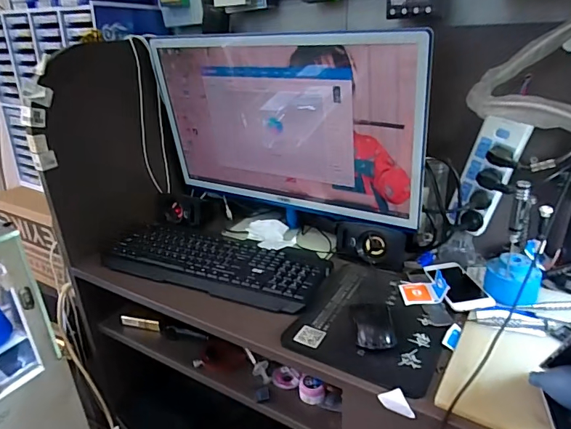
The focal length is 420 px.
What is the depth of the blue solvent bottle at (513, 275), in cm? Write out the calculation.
Edge pixels: (483, 279), (542, 279)
Real size ≈ 9.0 cm
Size in the image = 542 − 483 = 59 px
Distance = focal length × real size / size in the image = 420 × 9.0 / 59 = 64.1 cm
